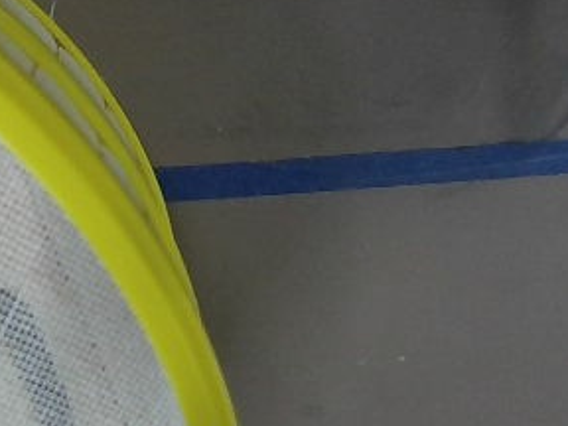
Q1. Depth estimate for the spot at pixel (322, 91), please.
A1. 25 cm.

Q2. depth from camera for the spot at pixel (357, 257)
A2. 26 cm.

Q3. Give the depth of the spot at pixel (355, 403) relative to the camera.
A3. 28 cm.

